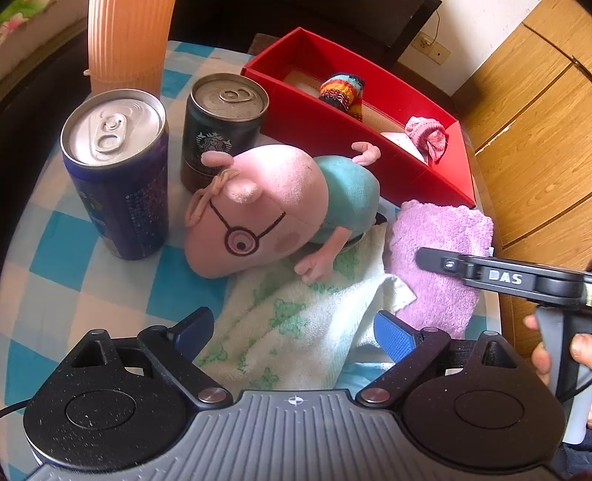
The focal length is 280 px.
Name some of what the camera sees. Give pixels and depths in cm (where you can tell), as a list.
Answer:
- ribbed orange plastic tumbler (127, 40)
- white green-printed cloth (292, 326): 19.2 cm

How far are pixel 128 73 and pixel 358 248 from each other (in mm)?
226

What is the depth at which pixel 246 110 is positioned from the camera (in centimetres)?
15.9

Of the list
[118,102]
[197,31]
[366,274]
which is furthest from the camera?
[197,31]

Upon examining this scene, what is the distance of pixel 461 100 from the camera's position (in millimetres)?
956

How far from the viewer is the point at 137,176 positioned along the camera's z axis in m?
0.106

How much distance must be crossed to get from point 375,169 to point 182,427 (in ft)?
0.919

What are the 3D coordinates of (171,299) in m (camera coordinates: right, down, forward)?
(-0.089, 0.035, 0.184)

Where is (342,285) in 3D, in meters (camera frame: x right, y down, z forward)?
(0.038, 0.027, 0.220)

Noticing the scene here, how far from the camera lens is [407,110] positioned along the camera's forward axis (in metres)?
0.365

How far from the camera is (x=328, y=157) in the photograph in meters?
0.206

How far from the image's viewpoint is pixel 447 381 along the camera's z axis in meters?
0.061

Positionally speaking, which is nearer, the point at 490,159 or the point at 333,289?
the point at 333,289

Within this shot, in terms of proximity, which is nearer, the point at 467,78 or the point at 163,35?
the point at 163,35

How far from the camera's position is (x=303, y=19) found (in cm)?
58.6

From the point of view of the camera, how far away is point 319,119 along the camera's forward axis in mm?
242

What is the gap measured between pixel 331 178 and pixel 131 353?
0.535ft

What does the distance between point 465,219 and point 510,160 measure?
77.6cm
